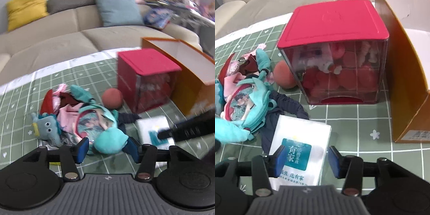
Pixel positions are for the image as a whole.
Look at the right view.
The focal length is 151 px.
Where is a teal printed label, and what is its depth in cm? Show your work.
Pixel: (299, 150)
Opposite edges: (291, 167), (297, 141)
Size in pixels = √((297 − 291)² + (167 − 141)²) = 27 px
Actual size ≈ 3.0 cm
Distance from the camera = focal length × actual size ÷ size in pixels = 151 × 3.0 ÷ 27 = 16.8 cm
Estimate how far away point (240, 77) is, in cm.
28.1
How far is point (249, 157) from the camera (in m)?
0.218
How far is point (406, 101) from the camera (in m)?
0.126
